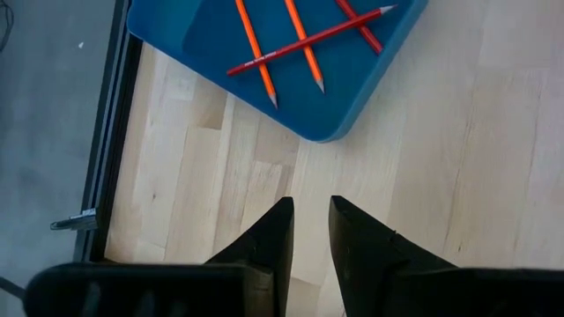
Quick one: in the hand's frame, is the thin red pencil at column 353, row 23 up or down from the tool line, and how far? No need to be exact. Tell me briefly. Just 9 cm up.
Quick one: in the hand's frame, is the blue tray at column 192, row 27 up or down from the tool line, and how far? No need to be exact. Tell me briefly. Just 9 cm up.
Give the lateral move that would center the gripper on the blue tray. No need to be exact. Tell me briefly. Just about 12 cm left.
quick check: the thin red pencil at column 353, row 23 left or right of the tool tip
Answer in a sentence. For the thin red pencil at column 353, row 23, it's right.
